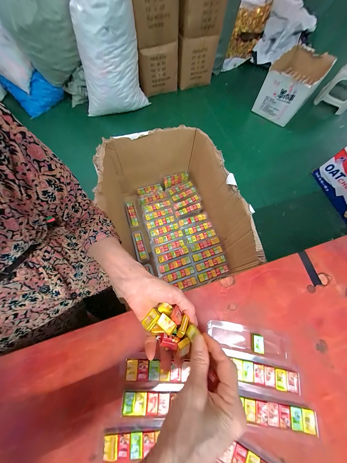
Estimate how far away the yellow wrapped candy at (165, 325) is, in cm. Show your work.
Edges: (158, 318), (173, 331)
Actual size ≈ 2.9 cm
Apparent size = √((173 - 158)² + (331 - 318)²) = 20 px
Focal length ≈ 150 px
Distance from the camera = focal length × actual size / apparent size = 150 × 2.9 / 20 = 21.8 cm
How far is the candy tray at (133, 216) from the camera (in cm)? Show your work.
Edges: (128, 202), (135, 227)
Actual size ≈ 11.9 cm
Apparent size = √((135 - 128)² + (227 - 202)²) = 26 px
Distance from the camera = focal length × actual size / apparent size = 150 × 11.9 / 26 = 68.7 cm
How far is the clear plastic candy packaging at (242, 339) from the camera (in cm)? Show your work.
Edges: (207, 331), (284, 347)
Actual size ≈ 13.5 cm
Apparent size = √((284 - 207)² + (347 - 331)²) = 79 px
Distance from the camera = focal length × actual size / apparent size = 150 × 13.5 / 79 = 25.6 cm
